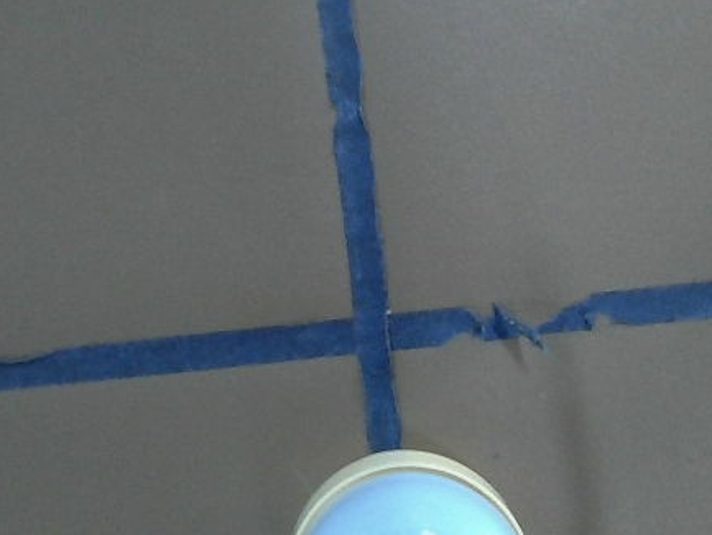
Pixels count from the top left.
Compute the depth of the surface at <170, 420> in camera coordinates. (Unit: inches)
Approximately 8.2 in.

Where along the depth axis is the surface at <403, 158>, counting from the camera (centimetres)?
Approximately 21.0 cm.

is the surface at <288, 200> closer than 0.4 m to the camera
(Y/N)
Y.

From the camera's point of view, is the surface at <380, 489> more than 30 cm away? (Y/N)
N.

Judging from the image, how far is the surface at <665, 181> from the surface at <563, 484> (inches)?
Approximately 3.4 in.

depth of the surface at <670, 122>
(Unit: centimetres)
Approximately 20.9 cm.

